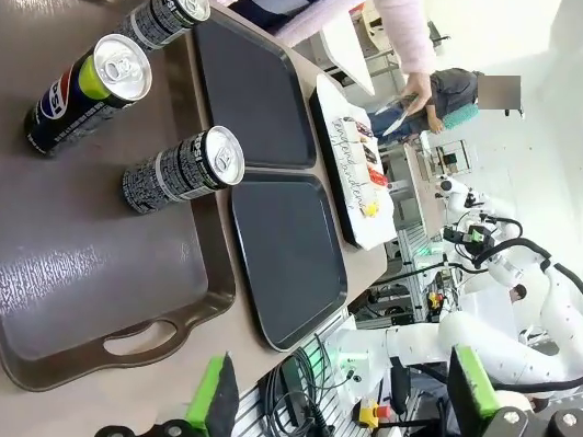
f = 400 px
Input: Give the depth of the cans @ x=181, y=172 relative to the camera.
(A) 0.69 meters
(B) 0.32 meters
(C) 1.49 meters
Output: B
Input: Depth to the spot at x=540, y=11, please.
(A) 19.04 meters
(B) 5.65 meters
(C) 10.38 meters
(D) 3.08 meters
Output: D
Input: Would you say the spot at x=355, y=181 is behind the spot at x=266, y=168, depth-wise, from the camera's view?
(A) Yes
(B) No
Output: A
